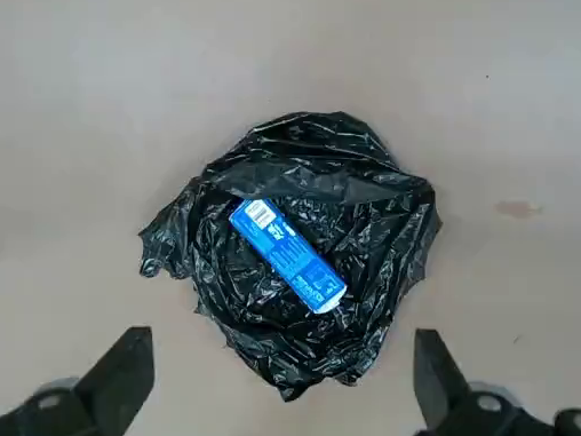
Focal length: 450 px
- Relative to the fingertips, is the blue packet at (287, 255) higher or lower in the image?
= Higher
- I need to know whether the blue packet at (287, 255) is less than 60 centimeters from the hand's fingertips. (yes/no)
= Yes
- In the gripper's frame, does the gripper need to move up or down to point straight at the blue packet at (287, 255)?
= Down
